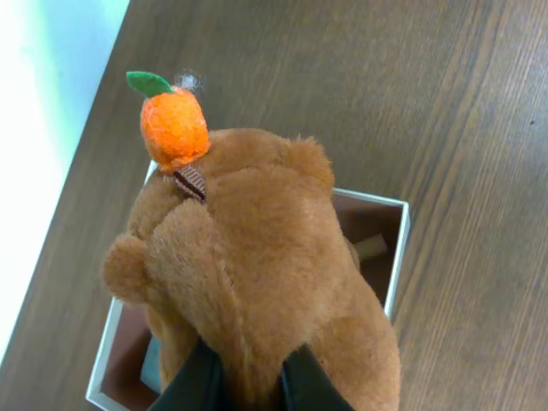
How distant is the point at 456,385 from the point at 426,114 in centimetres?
20.8

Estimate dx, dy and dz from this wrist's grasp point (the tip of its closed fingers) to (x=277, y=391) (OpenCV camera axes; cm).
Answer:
(0.7, 0.2, -2.3)

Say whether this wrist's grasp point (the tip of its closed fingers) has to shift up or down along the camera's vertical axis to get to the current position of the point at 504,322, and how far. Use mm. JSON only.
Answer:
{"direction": "down", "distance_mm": 48}

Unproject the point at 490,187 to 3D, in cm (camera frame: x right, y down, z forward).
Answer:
(16.2, -1.3, 28.5)

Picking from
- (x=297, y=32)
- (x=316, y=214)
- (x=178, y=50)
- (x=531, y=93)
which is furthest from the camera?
(x=178, y=50)

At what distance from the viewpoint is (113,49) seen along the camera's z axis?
0.47m

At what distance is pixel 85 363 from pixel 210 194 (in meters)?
0.40

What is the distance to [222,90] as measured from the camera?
1.279 feet

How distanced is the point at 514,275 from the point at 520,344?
46 millimetres

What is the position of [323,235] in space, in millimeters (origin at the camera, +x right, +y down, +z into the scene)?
(12, 7, 92)

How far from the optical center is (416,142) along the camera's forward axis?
31.0 centimetres

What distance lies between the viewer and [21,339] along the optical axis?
434 millimetres

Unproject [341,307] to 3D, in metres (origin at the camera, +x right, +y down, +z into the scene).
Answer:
(0.016, 0.025, 0.091)

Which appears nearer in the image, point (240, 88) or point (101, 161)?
point (240, 88)

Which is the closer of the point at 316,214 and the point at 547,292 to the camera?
the point at 316,214

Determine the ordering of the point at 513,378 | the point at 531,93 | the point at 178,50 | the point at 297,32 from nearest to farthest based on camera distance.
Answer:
the point at 513,378 < the point at 531,93 < the point at 297,32 < the point at 178,50

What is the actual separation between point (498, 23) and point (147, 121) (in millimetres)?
324

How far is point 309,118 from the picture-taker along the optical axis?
1.141 ft

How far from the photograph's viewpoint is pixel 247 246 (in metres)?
0.09

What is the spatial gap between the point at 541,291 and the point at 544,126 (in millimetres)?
120

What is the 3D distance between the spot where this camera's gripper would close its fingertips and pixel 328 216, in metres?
0.04

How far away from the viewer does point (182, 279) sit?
8.1 cm

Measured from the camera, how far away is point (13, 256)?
42.0cm

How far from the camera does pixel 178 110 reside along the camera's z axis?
0.304 feet

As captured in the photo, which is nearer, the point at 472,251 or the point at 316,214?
the point at 316,214

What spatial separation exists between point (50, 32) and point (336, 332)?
462 millimetres

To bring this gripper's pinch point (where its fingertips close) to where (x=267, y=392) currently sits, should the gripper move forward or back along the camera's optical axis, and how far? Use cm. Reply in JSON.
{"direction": "back", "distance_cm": 2.4}
